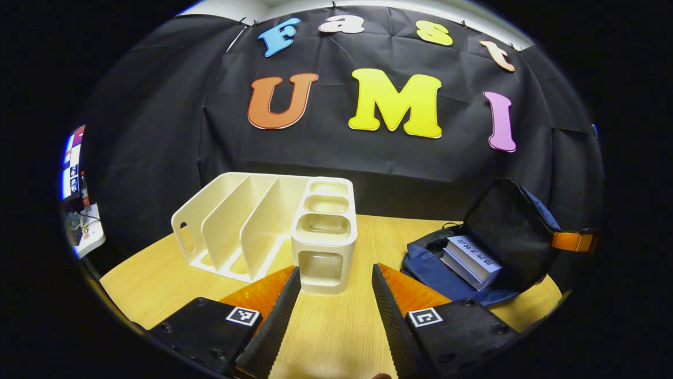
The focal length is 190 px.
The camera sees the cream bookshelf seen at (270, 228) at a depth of 0.38 m.
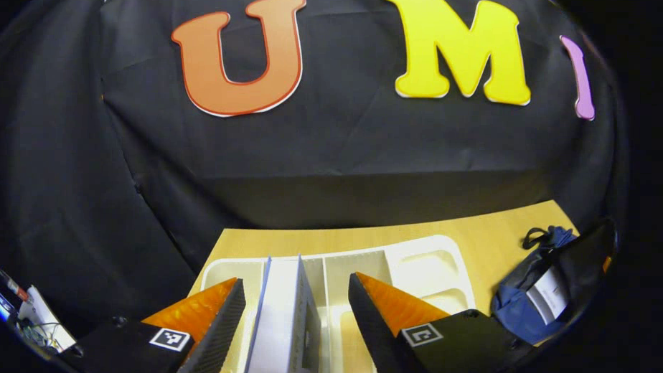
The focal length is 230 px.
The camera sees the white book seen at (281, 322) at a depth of 0.15 m.
